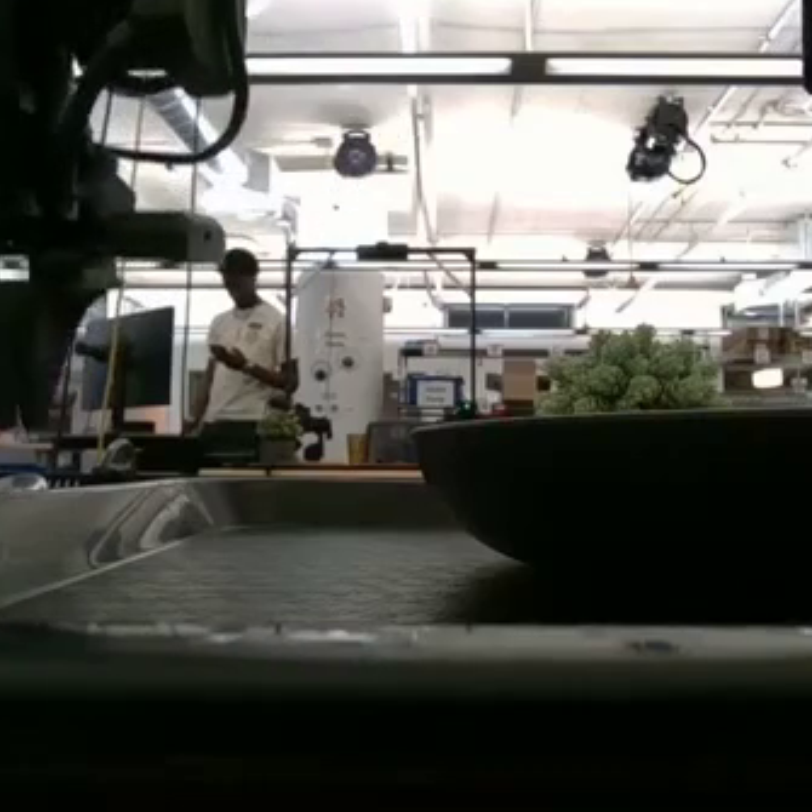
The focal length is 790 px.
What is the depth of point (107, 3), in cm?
30.3
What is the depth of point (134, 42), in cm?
31.3
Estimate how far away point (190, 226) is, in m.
0.318
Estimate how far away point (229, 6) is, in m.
0.329
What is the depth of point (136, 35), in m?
0.310
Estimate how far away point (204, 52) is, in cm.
31.4
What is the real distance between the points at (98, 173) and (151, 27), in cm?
8.8
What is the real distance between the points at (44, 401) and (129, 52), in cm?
15.7
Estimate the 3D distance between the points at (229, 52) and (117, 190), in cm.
10.8
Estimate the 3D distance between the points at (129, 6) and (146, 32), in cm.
1.1
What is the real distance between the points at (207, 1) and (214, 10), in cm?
0.6
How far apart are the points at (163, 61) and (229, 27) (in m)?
0.031
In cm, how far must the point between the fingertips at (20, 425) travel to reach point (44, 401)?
1.7
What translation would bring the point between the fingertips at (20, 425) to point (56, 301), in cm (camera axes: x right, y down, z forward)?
2.0, -5.6, -0.7
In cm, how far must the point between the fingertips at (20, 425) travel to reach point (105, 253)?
10.3
